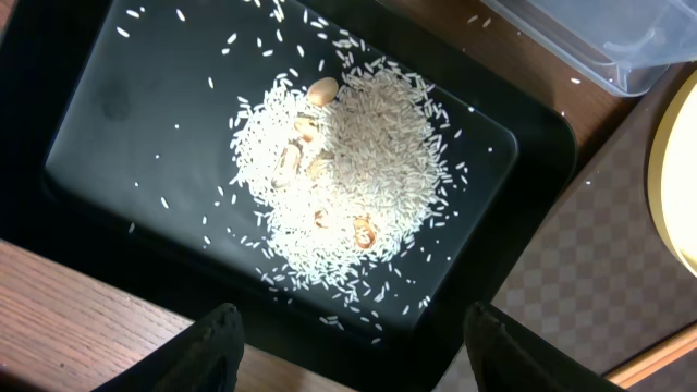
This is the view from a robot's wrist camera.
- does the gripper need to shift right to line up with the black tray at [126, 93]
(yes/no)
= no
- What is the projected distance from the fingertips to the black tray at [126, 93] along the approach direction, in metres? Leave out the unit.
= 0.133
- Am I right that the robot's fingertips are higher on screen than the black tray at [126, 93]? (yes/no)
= no
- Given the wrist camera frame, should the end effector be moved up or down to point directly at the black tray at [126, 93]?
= up
